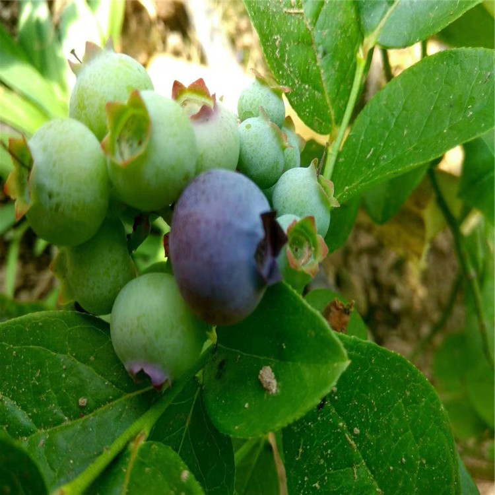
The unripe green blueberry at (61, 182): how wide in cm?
1.1 cm
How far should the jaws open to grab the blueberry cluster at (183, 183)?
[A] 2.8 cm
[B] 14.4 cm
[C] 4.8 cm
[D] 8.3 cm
A
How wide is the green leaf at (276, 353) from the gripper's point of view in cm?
1.4 cm
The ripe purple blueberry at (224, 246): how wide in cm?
1.3 cm
